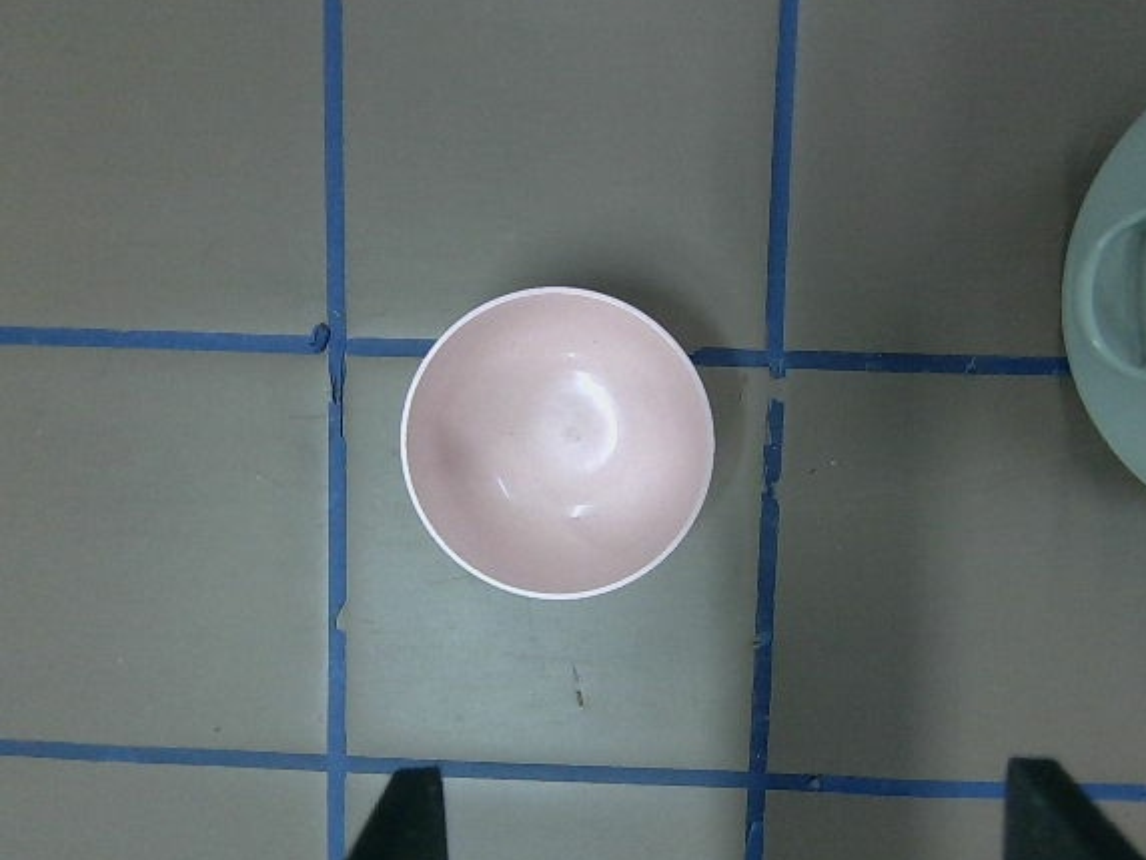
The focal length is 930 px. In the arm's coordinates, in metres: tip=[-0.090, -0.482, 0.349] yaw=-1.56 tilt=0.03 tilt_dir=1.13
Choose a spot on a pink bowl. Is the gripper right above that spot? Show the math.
Pink bowl: pixel (557, 417)
Spot straight below the gripper: (689, 521)
Error right in the image ≈ -0.070 m
Error up in the image ≈ 0.047 m
Image right, in the arm's axes = (cos(yaw), sin(yaw)) = (cos(-1.56), sin(-1.56)) = (0.011, -1.000)
Image up, in the arm's axes = (-sin(yaw), cos(yaw)) = (1.000, 0.011)
Move = error right × image right + error up × image up = -0.070 × (0.011, -1.000) + 0.047 × (1.000, 0.011) = (0.046, 0.071) m
Goal = tip + move = (-0.090, -0.482) + (0.046, 0.071) = (-0.044, -0.411) m
Length of the move = √(0.046² + 0.071²) = 0.085 m
Lined up (within 0.02 m)? 0.085 ≥ 0.02, so no
